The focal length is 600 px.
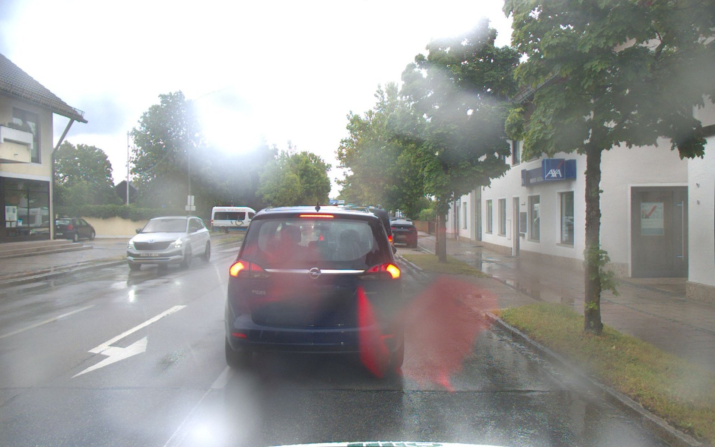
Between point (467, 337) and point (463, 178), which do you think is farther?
point (463, 178)

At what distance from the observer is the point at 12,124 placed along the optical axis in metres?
25.6

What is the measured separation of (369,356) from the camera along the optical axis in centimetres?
543

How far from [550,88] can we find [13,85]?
2547cm

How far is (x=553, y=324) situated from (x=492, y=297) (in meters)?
4.12

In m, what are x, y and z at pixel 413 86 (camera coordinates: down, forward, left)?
(-3.93, 18.61, -1.55)

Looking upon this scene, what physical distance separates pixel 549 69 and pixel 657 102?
1233 millimetres

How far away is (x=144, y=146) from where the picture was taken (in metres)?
46.2

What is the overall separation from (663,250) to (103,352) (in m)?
17.8

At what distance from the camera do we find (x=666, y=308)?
403 inches

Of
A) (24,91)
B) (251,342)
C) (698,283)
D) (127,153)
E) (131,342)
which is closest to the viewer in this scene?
(251,342)

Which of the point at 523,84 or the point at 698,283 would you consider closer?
the point at 523,84

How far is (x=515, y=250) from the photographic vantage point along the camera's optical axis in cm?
2551

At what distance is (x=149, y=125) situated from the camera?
46948 mm

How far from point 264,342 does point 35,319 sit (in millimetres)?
5994

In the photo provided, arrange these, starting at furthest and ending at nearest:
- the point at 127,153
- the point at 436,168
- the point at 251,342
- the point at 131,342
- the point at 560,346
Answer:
the point at 127,153, the point at 436,168, the point at 131,342, the point at 560,346, the point at 251,342

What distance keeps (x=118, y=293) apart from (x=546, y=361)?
909 centimetres

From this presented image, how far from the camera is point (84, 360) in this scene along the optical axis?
645 cm

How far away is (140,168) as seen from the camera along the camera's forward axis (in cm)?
4614

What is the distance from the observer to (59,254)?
25.6 meters

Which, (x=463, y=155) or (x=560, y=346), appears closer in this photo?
(x=560, y=346)

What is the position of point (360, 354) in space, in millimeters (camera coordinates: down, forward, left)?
(1166, 5474, 27)

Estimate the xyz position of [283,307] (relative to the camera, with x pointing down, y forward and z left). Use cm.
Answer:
(74, 538, 71)
